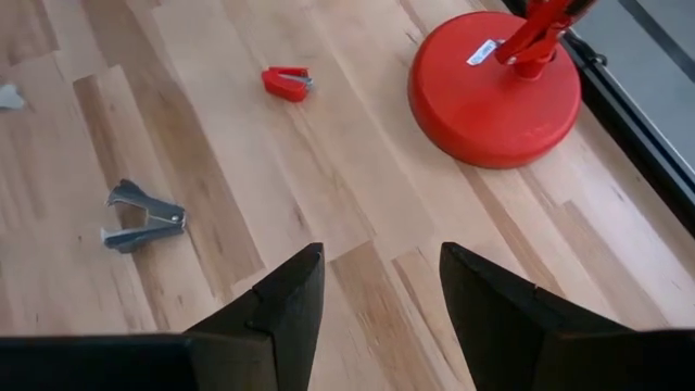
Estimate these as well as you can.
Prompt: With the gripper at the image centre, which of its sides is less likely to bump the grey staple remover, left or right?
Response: Right

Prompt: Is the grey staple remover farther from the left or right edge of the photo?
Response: Right

